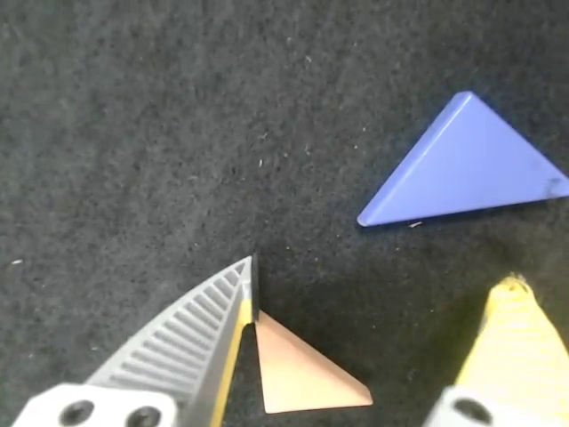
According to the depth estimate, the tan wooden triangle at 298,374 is 0.116 metres from the camera.
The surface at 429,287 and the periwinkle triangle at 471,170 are 0.039 metres apart.
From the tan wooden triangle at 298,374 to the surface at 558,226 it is 0.091 metres.
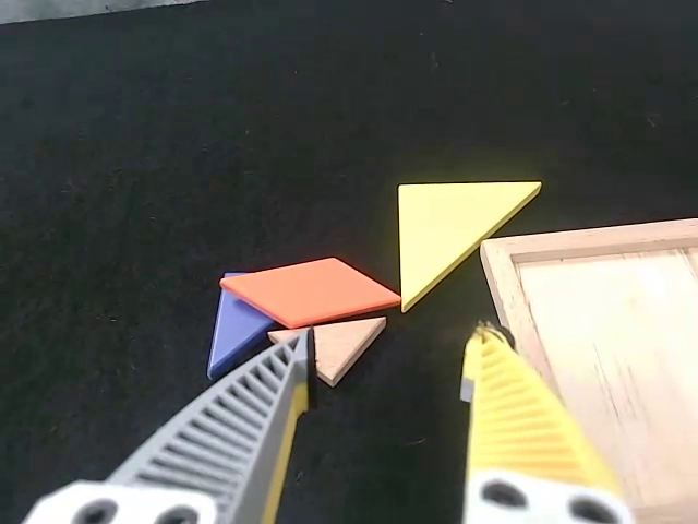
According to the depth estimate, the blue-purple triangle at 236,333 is 0.201 metres from the camera.
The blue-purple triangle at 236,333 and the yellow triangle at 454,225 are 0.108 metres apart.
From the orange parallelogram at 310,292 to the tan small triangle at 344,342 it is 0.025 metres.
